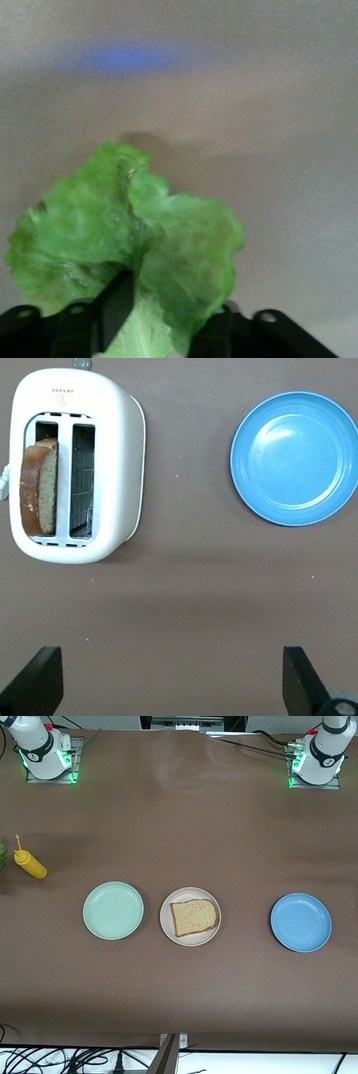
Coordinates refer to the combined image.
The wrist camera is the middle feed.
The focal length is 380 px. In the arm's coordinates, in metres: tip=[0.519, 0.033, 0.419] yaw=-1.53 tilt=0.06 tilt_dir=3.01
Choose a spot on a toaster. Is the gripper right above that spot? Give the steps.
Toaster: pixel (111, 470)
Going straight down, the gripper lands at: (194, 512)
Gap right in the picture: about -0.086 m
Gap up in the picture: about 0.073 m
Picture right, in the arm's axes = (cos(yaw), sin(yaw)) = (cos(-1.53), sin(-1.53)) = (0.041, -0.999)
Picture up, in the arm's axes = (-sin(yaw), cos(yaw)) = (0.999, 0.041)
Move = gap right * picture right + gap up * picture up = -0.086 * (0.041, -0.999) + 0.073 * (0.999, 0.041) = (0.069, 0.089) m
New position = tip + move = (0.519, 0.033) + (0.069, 0.089) = (0.588, 0.122) m
Length of the move = sqrt(0.069^2 + 0.089^2) = 0.113 m
Lined up (within 0.02 m)? 0.113 >= 0.02, so no
